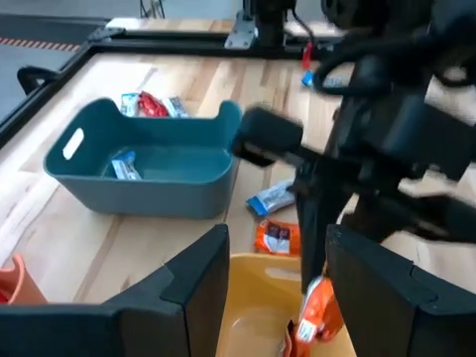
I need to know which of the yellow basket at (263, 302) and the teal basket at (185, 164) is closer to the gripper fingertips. yellow basket
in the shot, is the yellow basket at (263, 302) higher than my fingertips no
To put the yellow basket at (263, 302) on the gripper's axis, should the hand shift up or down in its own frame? down
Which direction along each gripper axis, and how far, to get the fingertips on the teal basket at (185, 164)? left: 9.7 cm, down: 7.0 cm and forward: 31.7 cm
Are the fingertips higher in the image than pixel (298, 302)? yes
